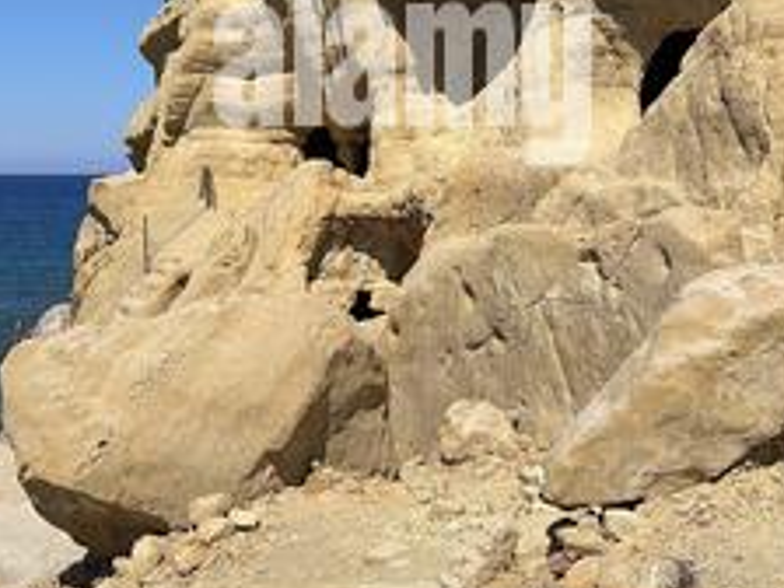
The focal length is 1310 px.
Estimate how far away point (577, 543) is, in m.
7.531
